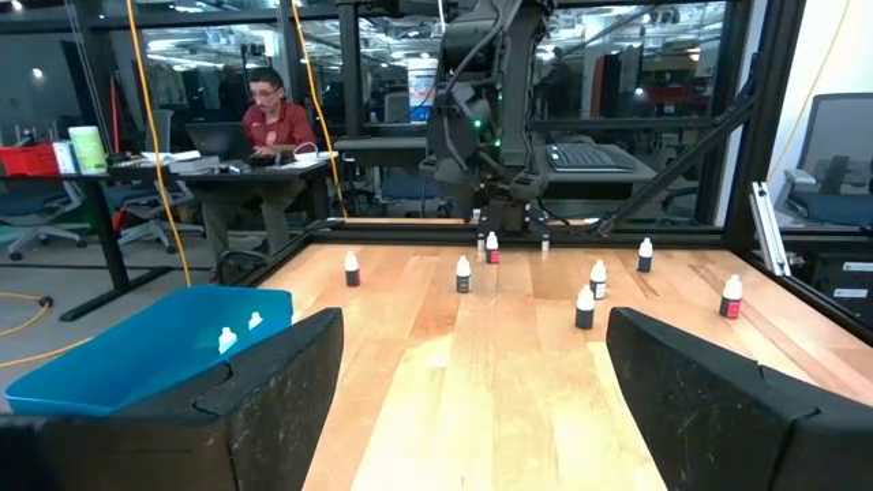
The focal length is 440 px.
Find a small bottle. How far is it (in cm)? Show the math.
Position in the image: (731, 295)
Edges: (728, 318), (735, 275)
Size in the image = √((735 - 728)² + (318 - 275)²) = 44 px
True size ≈ 5.0 cm
Distance from the camera = focal length × true size / size in the image = 440 × 5.0 / 44 = 50.0 cm
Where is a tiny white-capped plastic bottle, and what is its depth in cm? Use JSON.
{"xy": [228, 338], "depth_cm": 41.2}
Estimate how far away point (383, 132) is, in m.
1.194
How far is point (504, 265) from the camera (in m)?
0.674
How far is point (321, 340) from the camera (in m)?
0.090
